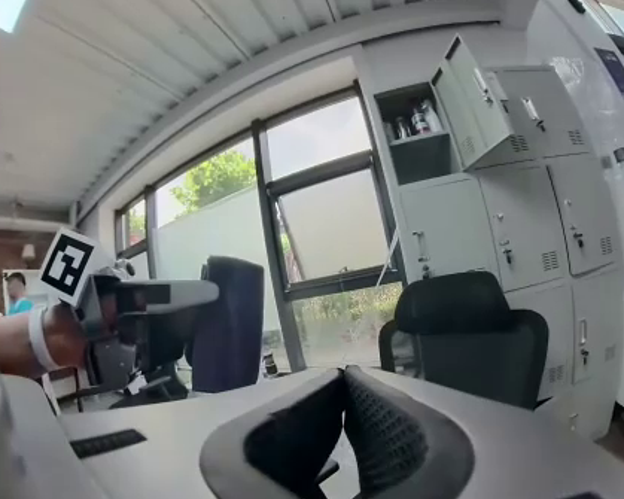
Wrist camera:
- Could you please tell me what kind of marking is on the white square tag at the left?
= A black-and-white fiducial marker pattern
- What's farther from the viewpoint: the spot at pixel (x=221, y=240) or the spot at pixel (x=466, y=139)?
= spot at pixel (x=221, y=240)
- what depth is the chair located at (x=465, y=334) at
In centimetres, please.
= 56.0
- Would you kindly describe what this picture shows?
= A wide-angle view of an office-like room with dark chairs, large windows, grey metal lockers with one door open, and black gripper fingers in the foreground.
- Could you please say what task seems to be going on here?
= No clear task is visible; the gripper is not plainly handling any object.
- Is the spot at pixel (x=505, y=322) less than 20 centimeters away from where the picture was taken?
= No.
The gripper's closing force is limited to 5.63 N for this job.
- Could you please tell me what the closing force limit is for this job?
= 5.63 N
